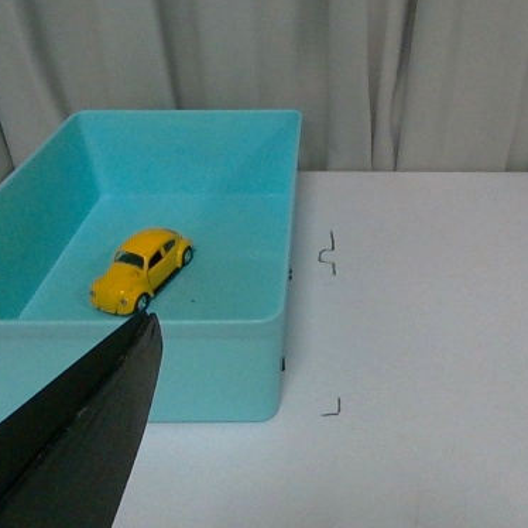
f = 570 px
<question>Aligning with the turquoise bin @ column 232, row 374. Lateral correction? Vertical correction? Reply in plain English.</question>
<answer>0.069 m to the left and 0.205 m down should do it.</answer>
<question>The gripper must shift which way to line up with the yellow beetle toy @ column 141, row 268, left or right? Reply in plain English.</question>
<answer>Should be left.</answer>
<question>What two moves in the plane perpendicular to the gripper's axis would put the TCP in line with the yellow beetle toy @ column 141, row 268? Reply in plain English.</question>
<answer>The sideways and vertical offset from the gripper's axis to the yellow beetle toy @ column 141, row 268 is 0.158 m to the left and 0.206 m down.</answer>
